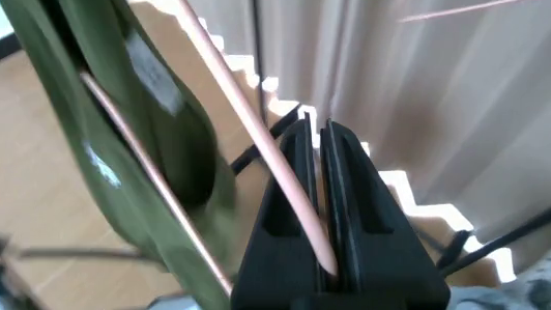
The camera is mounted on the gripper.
Is the spot at pixel x=142, y=291 less than 200 cm away from where the picture was taken? (yes/no) yes
If I drew a straight line from the spot at pixel x=398, y=68 to the spot at pixel x=11, y=208, how long would it be? about 133.5 cm
Measure the spot at pixel x=142, y=291 to the spot at pixel x=418, y=25, straight line. about 105.4 cm
